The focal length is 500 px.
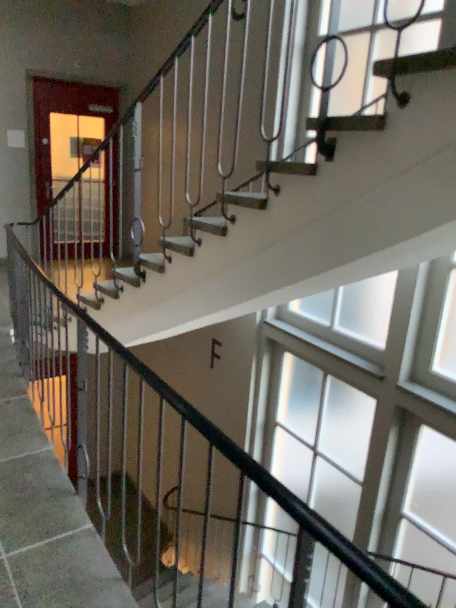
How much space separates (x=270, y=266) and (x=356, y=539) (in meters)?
3.13

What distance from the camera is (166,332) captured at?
3.62m

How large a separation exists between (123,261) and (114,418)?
1.68 m

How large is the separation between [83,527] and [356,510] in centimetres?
294

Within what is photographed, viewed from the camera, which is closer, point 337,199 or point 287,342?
point 337,199

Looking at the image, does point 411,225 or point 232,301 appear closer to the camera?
point 411,225

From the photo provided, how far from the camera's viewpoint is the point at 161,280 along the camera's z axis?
3.08 metres

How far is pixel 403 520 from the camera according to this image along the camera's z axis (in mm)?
4102

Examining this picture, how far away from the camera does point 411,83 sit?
156 cm

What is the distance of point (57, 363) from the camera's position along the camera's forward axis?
2.59 metres

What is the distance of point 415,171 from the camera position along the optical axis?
1619 millimetres

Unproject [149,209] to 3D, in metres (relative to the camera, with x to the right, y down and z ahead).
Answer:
(-0.47, -0.53, 2.99)

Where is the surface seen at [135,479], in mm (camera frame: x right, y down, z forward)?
(-337, 670, 1820)

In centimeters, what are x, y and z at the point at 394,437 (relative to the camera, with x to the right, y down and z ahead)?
(137, 115, 407)

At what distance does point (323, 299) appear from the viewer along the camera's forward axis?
184 inches

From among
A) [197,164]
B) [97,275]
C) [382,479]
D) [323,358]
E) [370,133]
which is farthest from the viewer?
[323,358]

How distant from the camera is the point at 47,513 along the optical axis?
87.4 inches

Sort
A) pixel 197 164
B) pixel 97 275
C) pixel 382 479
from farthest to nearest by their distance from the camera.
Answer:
pixel 382 479
pixel 97 275
pixel 197 164

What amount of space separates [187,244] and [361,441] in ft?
9.77

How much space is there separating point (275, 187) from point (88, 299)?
204 centimetres

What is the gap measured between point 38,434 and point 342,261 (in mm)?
1928

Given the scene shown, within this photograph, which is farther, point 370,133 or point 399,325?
point 399,325

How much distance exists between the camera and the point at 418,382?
3.90 meters
